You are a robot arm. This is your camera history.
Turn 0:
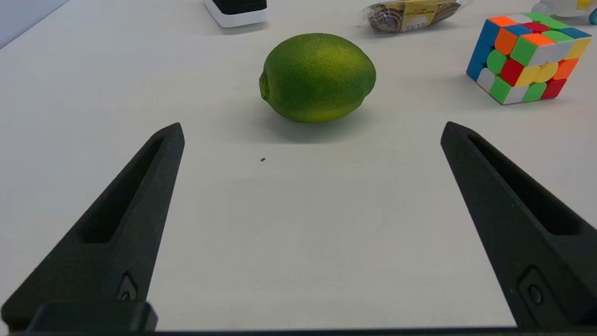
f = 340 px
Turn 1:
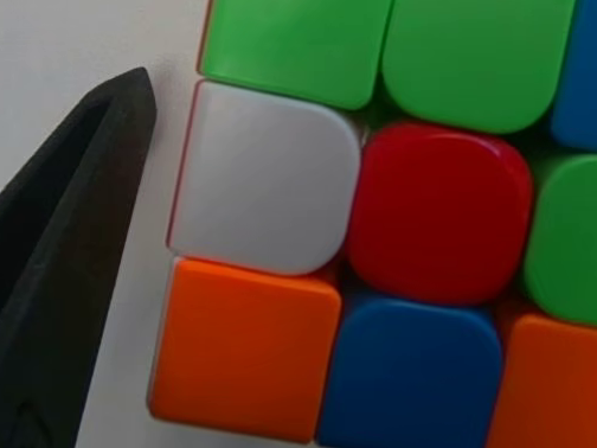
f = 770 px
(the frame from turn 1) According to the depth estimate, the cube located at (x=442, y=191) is 8.1 cm from the camera.
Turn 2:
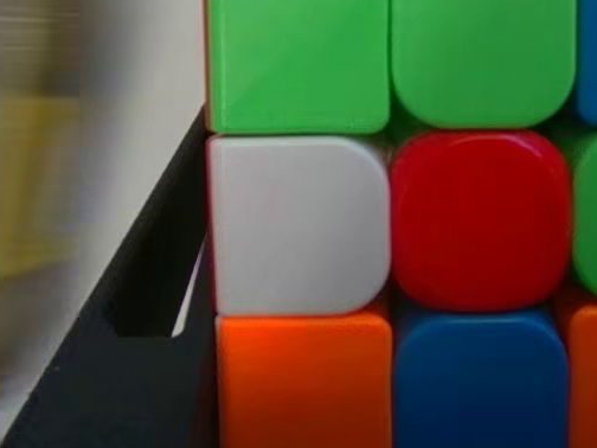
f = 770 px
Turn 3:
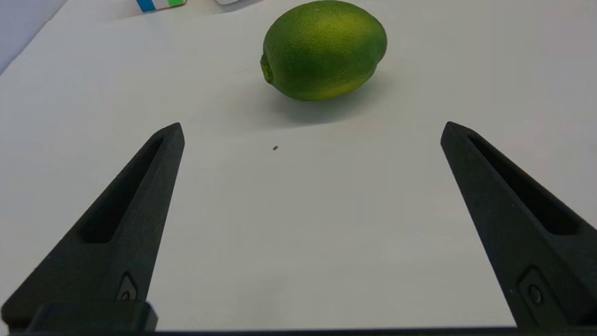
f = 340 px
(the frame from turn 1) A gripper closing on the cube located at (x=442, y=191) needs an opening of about 1.9 cm.
